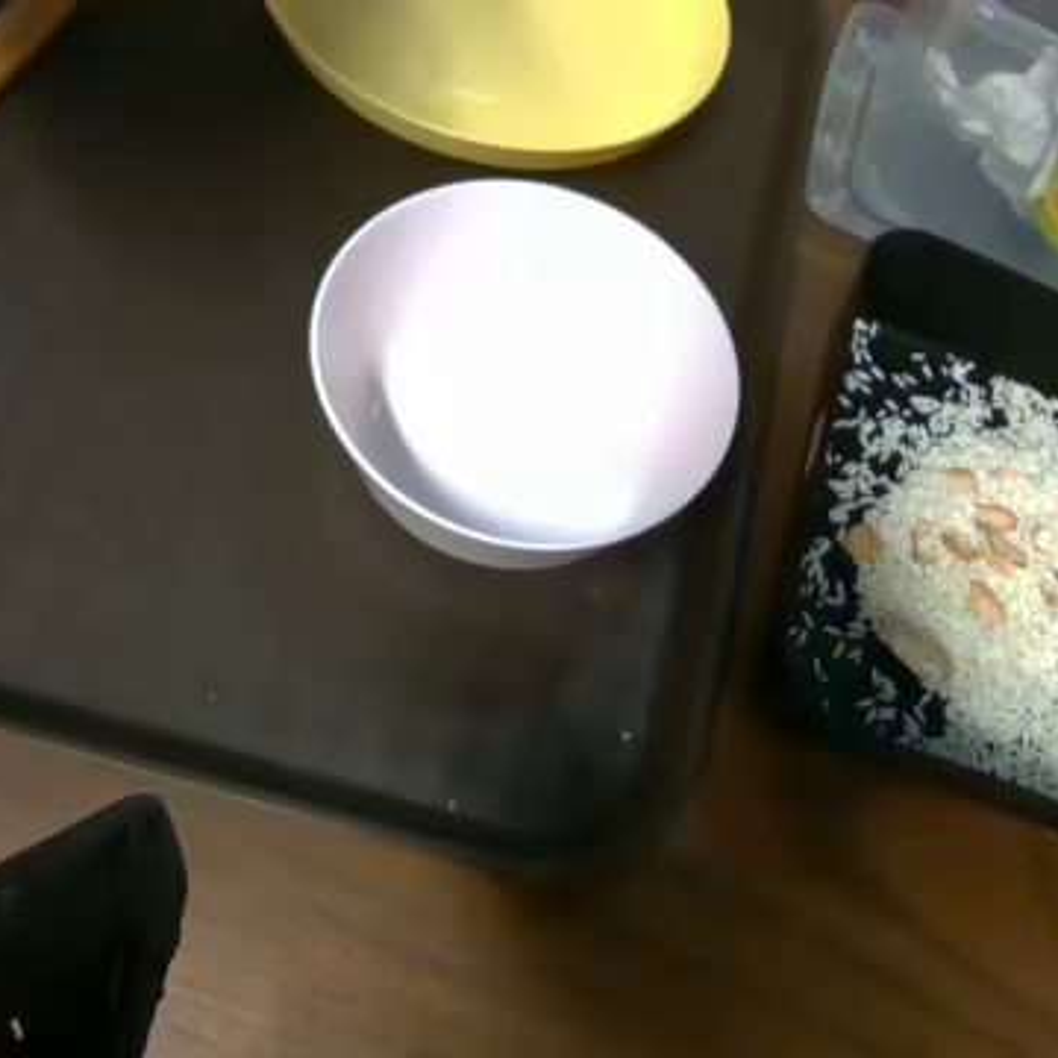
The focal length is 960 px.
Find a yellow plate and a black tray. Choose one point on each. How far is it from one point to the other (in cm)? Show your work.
Yellow plate: pixel (518, 83), depth ≈ 36.5 cm
Black tray: pixel (42, 518), depth ≈ 25.8 cm
Offset in the image plane ≈ 20.5 cm
Depth offset = 36.5 − 25.8 = 10.7 cm
Straight-line distance = √(offset in the image plane² + depth offset²) = √(20.5² + 10.7²) = 23.1 cm
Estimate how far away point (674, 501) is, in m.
0.27
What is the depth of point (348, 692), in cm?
26.1
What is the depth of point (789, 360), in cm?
35.1
